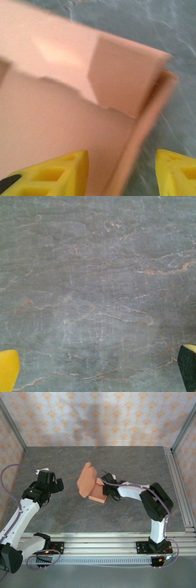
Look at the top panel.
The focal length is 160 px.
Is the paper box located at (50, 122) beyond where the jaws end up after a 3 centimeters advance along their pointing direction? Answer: No
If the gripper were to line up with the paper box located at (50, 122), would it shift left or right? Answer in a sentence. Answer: To line up with the paper box located at (50, 122), the gripper must shift left.
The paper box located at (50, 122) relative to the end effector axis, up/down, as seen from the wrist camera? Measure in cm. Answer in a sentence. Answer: The gripper's vertical error to the paper box located at (50, 122), expressed in its own frame, is 1.4 centimeters up.
